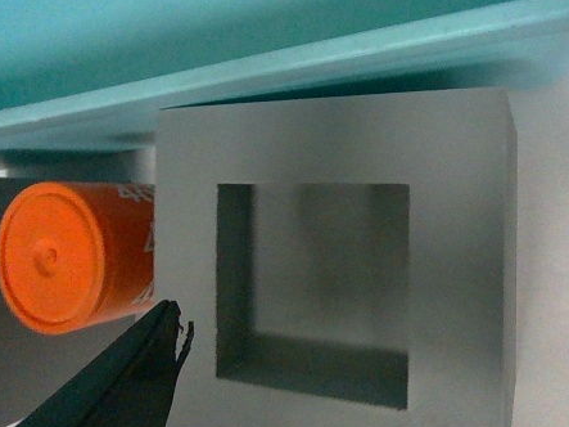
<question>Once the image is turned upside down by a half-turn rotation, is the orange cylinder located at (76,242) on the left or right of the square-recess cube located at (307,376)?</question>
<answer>right</answer>
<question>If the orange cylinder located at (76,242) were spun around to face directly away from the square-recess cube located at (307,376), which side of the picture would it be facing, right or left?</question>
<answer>left</answer>
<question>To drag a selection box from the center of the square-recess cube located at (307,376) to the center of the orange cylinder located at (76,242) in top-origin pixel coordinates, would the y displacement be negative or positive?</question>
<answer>negative</answer>
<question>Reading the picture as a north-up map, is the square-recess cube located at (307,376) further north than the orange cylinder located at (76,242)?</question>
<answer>no</answer>
